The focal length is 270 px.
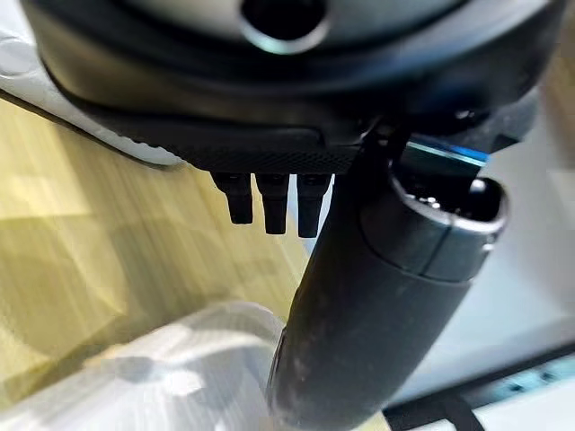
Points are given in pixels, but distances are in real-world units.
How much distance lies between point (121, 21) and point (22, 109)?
182mm

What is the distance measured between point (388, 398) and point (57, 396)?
0.122 meters

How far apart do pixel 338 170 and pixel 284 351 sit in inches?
2.50

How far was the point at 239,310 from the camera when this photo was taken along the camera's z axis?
0.635ft

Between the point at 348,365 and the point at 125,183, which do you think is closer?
the point at 348,365

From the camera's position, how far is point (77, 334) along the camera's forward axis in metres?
0.134

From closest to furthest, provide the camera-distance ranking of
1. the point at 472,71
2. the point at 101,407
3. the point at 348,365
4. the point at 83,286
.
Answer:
the point at 472,71 < the point at 348,365 < the point at 101,407 < the point at 83,286

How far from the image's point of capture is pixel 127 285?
17.4 centimetres

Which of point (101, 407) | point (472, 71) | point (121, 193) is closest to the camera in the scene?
point (472, 71)

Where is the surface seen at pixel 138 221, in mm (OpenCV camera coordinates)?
(-122, -4, 204)

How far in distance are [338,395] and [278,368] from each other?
0.082 feet

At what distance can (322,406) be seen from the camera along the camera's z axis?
0.090 metres

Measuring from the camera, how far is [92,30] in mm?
41

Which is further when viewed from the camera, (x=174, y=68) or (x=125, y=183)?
(x=125, y=183)

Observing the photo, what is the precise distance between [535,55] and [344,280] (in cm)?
5.2

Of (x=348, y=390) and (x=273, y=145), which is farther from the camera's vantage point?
(x=348, y=390)

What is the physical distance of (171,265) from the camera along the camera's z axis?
0.211 m

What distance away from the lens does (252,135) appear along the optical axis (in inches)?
2.28

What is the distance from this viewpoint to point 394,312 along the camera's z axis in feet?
0.202

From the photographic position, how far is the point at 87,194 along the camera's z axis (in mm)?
177

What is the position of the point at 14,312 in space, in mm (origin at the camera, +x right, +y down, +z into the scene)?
(-122, 37, 113)

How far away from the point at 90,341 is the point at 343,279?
146 mm

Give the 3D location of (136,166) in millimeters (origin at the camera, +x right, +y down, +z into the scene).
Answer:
(-135, -49, 222)
